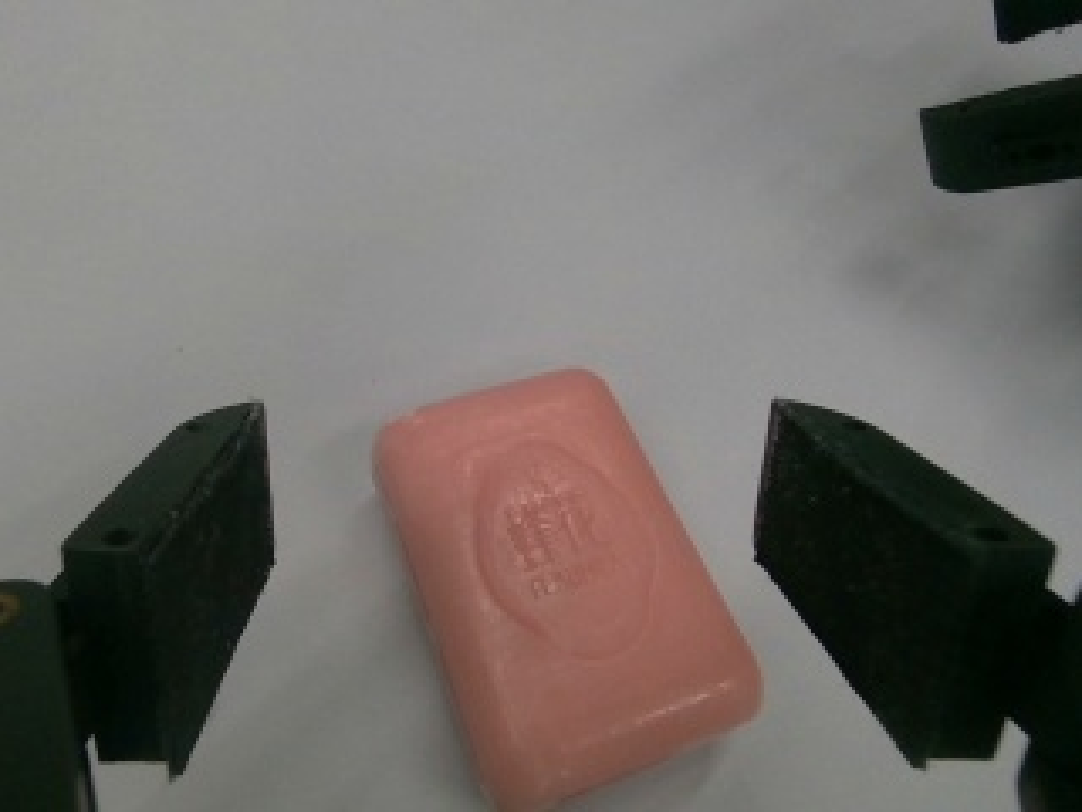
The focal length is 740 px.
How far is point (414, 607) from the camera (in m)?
0.16
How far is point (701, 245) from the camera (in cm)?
21.7
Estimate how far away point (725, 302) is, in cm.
20.6
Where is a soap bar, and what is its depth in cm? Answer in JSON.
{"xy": [596, 658], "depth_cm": 12.6}
